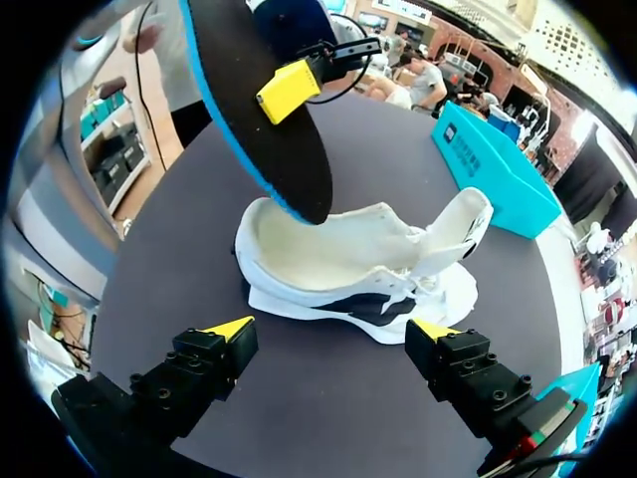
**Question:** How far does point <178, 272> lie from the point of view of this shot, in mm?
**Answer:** 222

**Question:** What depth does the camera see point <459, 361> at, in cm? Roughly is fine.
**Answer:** 6

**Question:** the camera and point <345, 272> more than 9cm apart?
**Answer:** Yes.

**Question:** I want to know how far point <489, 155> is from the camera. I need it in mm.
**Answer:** 313

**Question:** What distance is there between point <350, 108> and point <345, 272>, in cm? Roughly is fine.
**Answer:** 59

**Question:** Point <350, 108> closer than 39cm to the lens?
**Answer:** No.

